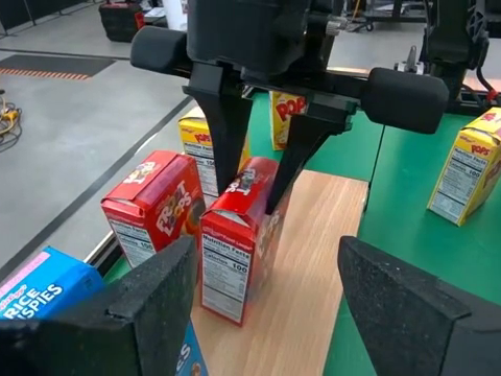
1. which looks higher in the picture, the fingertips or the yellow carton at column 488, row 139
the yellow carton at column 488, row 139
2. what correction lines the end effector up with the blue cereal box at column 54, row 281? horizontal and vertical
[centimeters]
11.4 to the left / 5.8 down
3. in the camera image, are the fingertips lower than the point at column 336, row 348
no
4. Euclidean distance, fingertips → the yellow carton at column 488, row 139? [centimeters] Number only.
34.6
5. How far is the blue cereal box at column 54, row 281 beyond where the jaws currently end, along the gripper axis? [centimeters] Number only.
6.5
